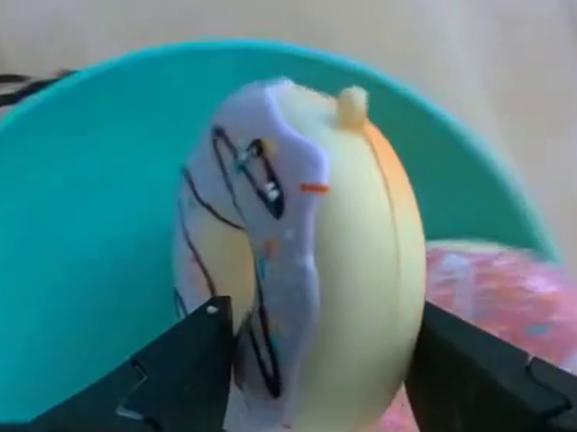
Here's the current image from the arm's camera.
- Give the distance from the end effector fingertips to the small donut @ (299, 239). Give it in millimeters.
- 37 mm
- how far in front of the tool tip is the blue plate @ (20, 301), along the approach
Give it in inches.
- 1.7 in
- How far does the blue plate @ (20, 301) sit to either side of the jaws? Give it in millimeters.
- 93 mm to the left
